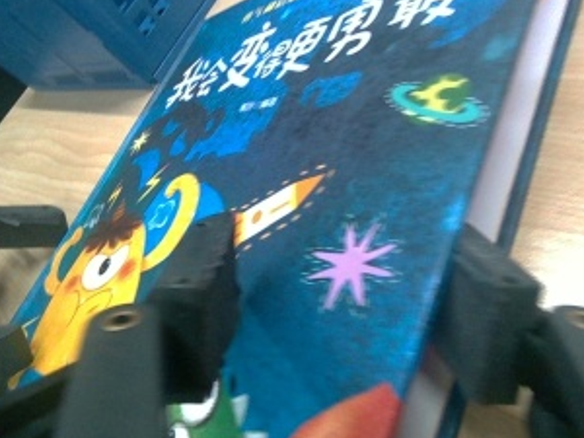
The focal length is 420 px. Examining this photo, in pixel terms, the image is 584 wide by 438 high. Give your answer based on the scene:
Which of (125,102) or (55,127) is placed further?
(55,127)

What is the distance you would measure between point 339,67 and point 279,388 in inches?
4.60

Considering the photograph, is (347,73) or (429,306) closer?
(429,306)

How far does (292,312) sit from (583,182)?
0.277 ft

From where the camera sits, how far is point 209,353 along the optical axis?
76 mm

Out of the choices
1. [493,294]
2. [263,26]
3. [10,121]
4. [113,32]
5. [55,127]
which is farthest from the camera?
[10,121]

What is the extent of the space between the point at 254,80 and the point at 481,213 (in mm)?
131

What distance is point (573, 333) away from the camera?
0.201 ft

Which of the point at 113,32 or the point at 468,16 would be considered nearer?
the point at 468,16

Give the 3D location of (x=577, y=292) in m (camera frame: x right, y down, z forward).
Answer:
(0.067, 0.017, 0.099)

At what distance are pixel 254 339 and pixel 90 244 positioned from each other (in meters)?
0.137

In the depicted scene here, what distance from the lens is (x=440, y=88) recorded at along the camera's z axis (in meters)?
0.104

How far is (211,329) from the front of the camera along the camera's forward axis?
76 mm

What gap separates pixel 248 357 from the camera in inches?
3.56

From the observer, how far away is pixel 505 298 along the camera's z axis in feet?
0.213

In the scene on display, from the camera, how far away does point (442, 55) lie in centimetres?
11.4

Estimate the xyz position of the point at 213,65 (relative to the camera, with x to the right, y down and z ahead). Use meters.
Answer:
(-0.043, -0.084, 0.230)

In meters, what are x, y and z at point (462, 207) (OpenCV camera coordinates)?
(0.033, -0.002, 0.083)

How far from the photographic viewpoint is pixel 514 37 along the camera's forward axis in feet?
0.326

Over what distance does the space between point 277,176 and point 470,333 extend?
3.05 inches

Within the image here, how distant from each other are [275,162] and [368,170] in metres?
0.045

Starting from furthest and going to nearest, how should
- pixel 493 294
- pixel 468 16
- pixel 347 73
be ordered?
pixel 347 73 → pixel 468 16 → pixel 493 294

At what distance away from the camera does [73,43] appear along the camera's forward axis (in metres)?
0.280
